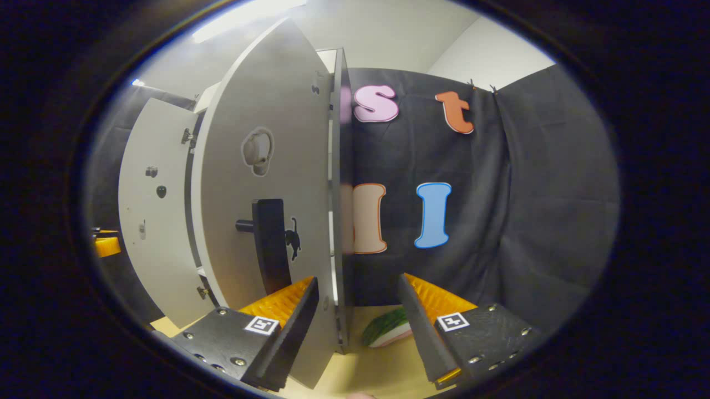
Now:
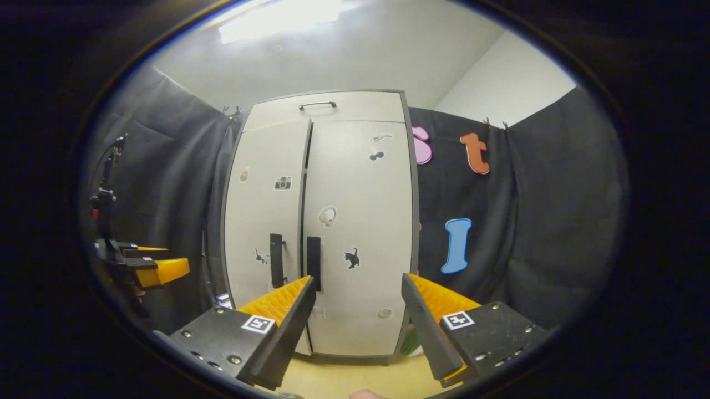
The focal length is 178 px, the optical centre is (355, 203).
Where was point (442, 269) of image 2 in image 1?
[416, 243]
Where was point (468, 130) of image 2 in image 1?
[447, 89]
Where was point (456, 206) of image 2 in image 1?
[431, 168]
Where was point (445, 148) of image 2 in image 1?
[415, 105]
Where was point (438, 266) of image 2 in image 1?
[411, 239]
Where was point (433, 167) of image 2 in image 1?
[400, 124]
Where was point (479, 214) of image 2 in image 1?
[461, 178]
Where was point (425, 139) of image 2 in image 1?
[390, 97]
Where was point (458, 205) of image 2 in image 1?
[433, 167]
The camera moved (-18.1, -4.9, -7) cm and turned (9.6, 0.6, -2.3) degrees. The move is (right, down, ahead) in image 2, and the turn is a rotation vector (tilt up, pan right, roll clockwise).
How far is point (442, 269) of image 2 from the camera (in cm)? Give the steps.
Match in image 1: (416, 243)
Lens distortion: too large to triangulate
Depth by eye ~ 74.0 cm
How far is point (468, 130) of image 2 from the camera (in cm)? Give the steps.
Match in image 1: (447, 89)
Lens distortion: too large to triangulate
Depth by eye ~ 81.7 cm
